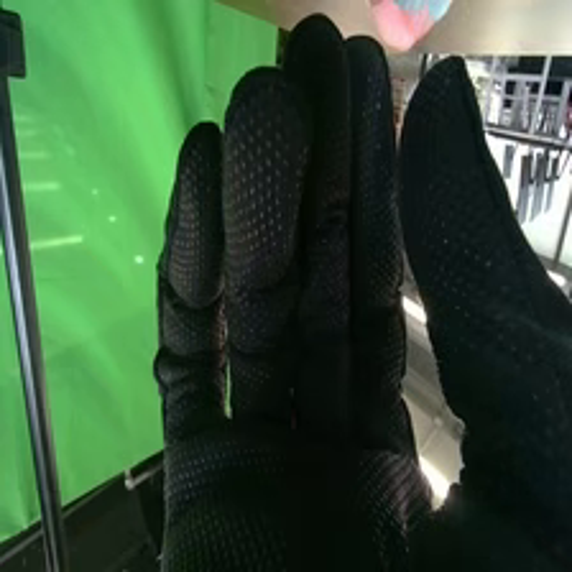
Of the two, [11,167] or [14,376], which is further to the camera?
[14,376]

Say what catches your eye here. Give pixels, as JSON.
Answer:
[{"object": "pink flower", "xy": [404, 24]}]

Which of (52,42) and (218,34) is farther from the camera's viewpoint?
(218,34)

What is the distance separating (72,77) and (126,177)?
224 millimetres

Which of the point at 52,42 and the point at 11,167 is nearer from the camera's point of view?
the point at 11,167

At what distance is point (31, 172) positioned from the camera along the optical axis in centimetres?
89.3

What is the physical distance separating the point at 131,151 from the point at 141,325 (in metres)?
0.388

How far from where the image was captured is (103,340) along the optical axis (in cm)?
109.3

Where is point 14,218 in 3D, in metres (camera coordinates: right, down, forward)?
(-0.267, -0.036, 0.278)

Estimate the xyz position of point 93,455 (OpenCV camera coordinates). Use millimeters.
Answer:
(-772, 382, 1128)

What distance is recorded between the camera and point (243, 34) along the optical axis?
1.219m

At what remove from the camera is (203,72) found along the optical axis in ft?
3.753

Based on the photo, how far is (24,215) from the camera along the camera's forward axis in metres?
0.286

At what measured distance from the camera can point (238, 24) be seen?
1.197m

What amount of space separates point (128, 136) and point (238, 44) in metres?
0.488

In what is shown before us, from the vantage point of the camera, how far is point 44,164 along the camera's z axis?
2.977ft

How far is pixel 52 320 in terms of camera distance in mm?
983

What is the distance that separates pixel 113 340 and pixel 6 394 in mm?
306
